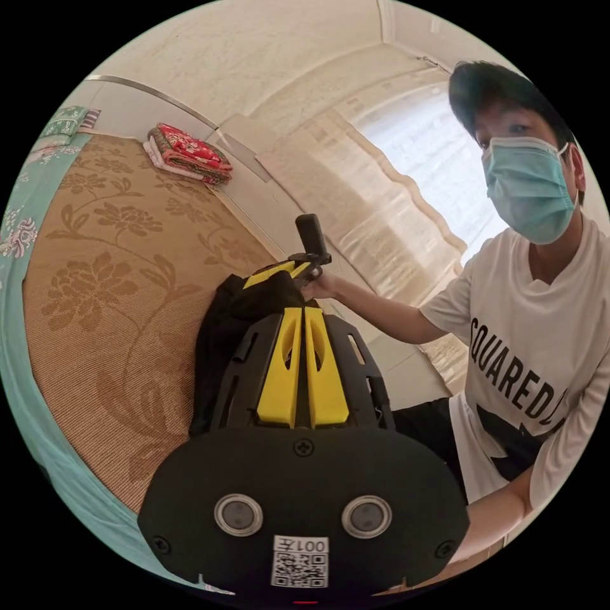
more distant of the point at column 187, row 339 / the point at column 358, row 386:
The point at column 187, row 339
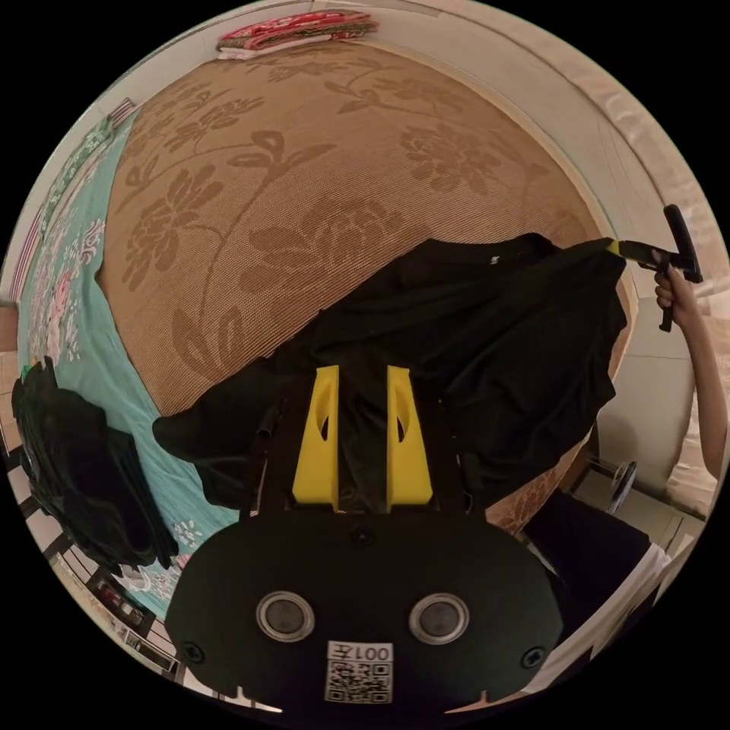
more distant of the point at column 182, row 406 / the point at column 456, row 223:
The point at column 456, row 223
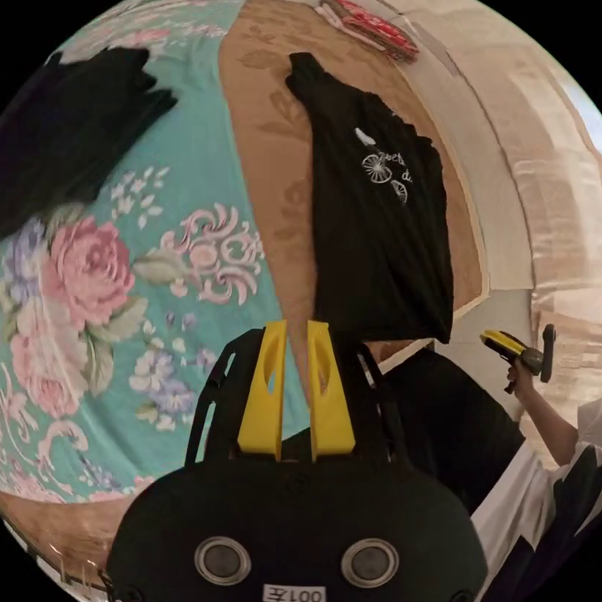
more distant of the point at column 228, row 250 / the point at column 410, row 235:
The point at column 410, row 235
